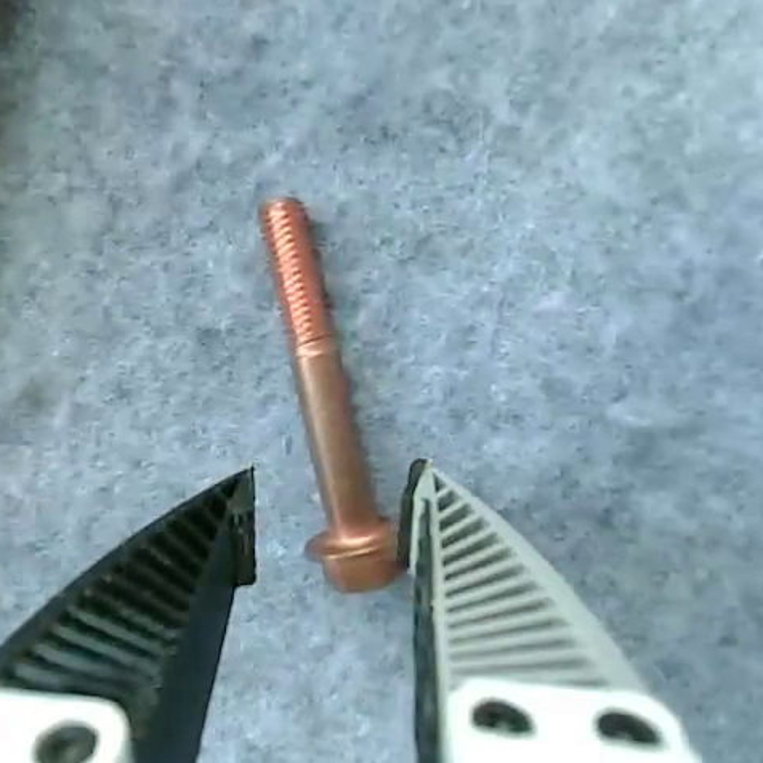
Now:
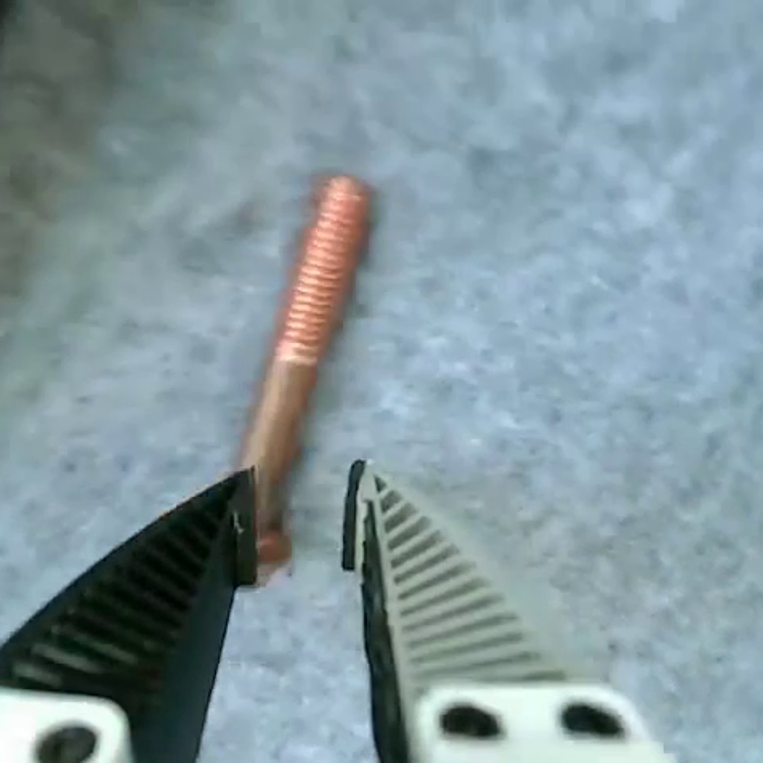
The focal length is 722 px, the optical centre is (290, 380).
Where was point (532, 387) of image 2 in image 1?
[290, 518]
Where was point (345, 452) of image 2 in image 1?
hidden
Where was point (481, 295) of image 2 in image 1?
[229, 442]
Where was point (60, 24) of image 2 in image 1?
out of view
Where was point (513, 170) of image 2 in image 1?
[230, 341]
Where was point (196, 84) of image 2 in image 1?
out of view
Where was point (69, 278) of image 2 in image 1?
out of view
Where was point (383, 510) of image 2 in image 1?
on the gripper
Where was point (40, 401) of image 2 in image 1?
out of view
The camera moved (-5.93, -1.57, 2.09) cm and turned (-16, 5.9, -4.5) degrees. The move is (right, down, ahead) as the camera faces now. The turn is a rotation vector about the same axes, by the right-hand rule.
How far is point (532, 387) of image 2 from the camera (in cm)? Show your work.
In image 1: (290, 518)
Lens distortion: small
Without the rotation = (290, 518) rotated by (16, -5.9, 4.5) degrees = (213, 311)
Disparity in x = 213 - 532 = -319 px
Pixels from centre = 213 - 290 = -77 px
Depth = (focal length * move right - pixels from centre * move ahead) / disparity = (722 * (-5.93) - (-77) * 2.09) / (-319) = (-4281.46 - (-160.93)) / (-319) = -4120.53 / (-319) = 12.9 cm
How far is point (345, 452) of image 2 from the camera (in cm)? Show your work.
In image 1: hidden, so can't triangulate
Depth by eye ≈ 13.6 cm
